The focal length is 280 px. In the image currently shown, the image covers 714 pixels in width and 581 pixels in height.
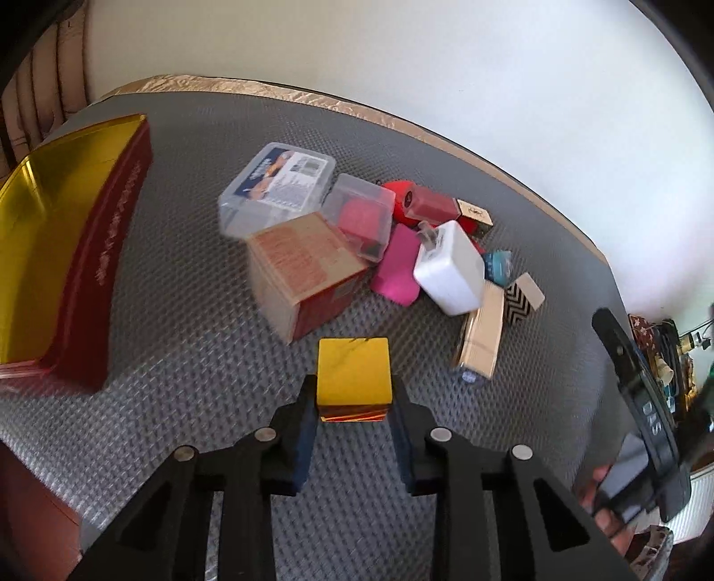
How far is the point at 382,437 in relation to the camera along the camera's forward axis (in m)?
0.140

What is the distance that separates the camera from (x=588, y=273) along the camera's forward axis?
1.131 ft

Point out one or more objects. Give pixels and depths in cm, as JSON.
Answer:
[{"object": "carton", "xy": [303, 264], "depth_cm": 12.4}, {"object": "grey mat", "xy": [187, 339], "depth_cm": 13.2}, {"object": "yellow cube", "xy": [354, 373], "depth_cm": 10.3}]

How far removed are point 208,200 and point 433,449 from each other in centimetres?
21.2

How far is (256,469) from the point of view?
61 mm

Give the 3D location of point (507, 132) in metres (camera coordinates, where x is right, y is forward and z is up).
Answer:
(0.262, 0.344, 0.297)

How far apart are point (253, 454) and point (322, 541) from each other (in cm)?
8.8

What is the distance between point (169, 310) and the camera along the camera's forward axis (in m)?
0.135

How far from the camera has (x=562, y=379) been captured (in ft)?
0.684

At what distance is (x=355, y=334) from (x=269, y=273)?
6.8cm

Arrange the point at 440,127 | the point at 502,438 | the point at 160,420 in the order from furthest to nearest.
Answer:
1. the point at 440,127
2. the point at 502,438
3. the point at 160,420

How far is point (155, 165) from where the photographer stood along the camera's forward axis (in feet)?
0.590

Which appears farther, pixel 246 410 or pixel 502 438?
pixel 502 438

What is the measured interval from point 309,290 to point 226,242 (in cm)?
9.0

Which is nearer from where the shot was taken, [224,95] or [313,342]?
[313,342]

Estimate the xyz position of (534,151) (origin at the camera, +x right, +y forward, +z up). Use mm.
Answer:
(323, 352, 278)

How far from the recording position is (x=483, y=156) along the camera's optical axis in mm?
398

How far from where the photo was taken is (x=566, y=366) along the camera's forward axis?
219 mm
